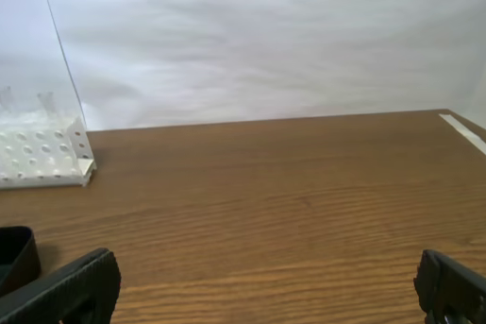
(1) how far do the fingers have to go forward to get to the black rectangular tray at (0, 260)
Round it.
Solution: Looks like 12 centimeters.
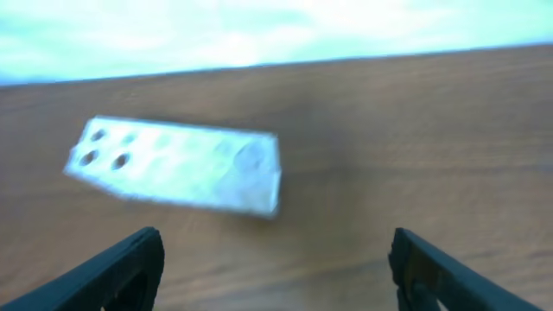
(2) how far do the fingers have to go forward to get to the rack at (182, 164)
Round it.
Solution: Looks like 13 centimeters.
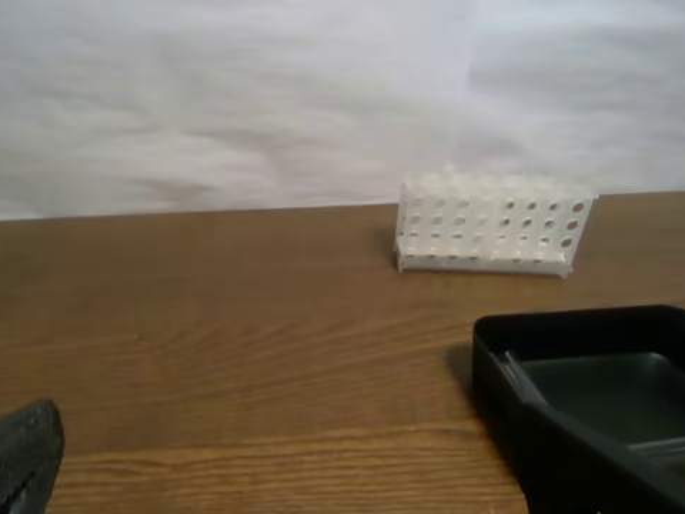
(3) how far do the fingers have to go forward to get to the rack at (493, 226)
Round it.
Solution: Looks like 38 centimeters.
